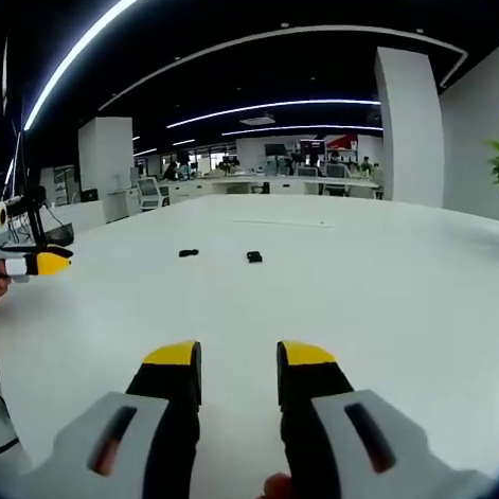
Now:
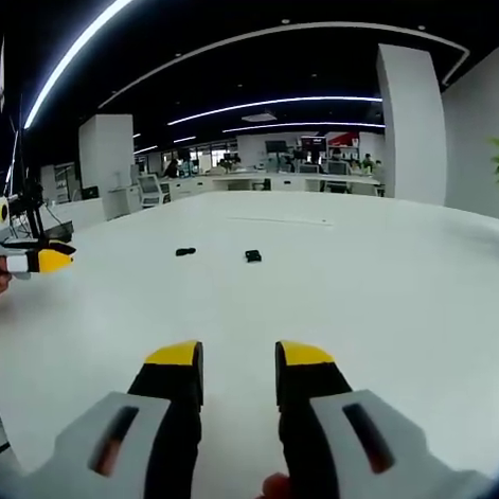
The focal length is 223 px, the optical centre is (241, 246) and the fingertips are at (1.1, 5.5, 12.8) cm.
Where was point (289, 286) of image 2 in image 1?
[289, 286]
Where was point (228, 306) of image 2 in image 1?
[230, 305]
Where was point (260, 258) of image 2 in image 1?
[261, 259]
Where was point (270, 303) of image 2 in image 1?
[271, 302]
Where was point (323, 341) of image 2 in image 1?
[324, 342]
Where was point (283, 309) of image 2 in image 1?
[283, 308]
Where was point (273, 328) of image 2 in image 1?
[273, 329]
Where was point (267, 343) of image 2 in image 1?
[267, 344]
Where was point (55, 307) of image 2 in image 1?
[54, 309]
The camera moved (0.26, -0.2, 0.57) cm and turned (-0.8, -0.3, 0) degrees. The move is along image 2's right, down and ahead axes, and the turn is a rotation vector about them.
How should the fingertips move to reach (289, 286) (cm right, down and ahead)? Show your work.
In image 1: (289, 286)
Lens distortion: small
Corrected for the turn = (289, 286) rotated by (0.8, 0.3, 0) degrees = (290, 283)
Parallax in y = 283 − 286 = -3 px, too small to triangulate
Depth by eye ≈ 24.2 cm
Right of the camera ≈ 5.4 cm
Down from the camera ≈ 4.4 cm
From the fingertips = (right, down, depth) − fingertips = (5.4, 4.4, 24.2) − (1.1, 5.5, 12.8) = (4.3, -1.1, 11.4) cm
Is that point where the fingertips would close? no
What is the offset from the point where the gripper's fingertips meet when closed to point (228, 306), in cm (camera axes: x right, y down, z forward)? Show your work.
In image 1: (230, 305)
Lens distortion: small
Corrected for the turn = (230, 305) rotated by (0.8, 0.3, 0) degrees = (231, 302)
Parallax in y = 302 − 306 = -4 px, too small to triangulate
Depth by eye ≈ 21.6 cm
Right of the camera ≈ -1.3 cm
Down from the camera ≈ 6.0 cm
From the fingertips = (right, down, depth) − fingertips = (-1.3, 6.0, 21.6) − (1.1, 5.5, 12.8) = (-2.4, 0.5, 8.8) cm
Is that point where the fingertips would close? no
